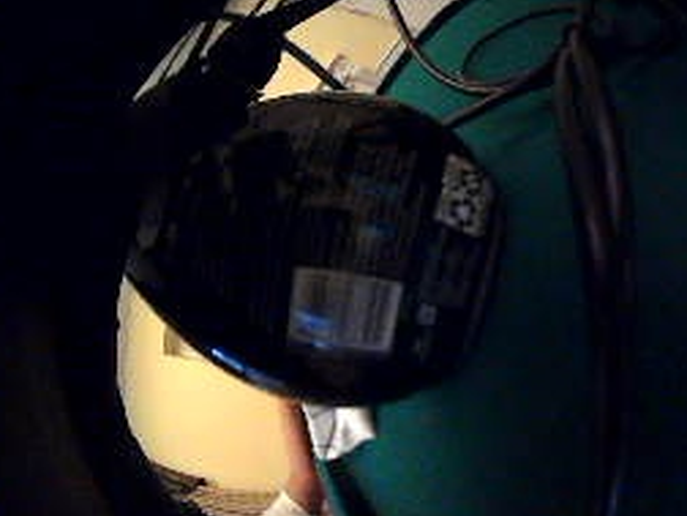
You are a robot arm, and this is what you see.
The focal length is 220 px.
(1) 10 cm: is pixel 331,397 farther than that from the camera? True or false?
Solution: false
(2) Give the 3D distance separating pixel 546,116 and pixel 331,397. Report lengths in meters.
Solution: about 0.147 m
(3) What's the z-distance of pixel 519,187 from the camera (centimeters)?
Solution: about 6.9 cm
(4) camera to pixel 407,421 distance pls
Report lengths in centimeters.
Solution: about 11.2 cm
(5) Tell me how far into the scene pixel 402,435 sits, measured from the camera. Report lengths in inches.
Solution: about 4.5 in
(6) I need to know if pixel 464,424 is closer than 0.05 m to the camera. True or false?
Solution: false
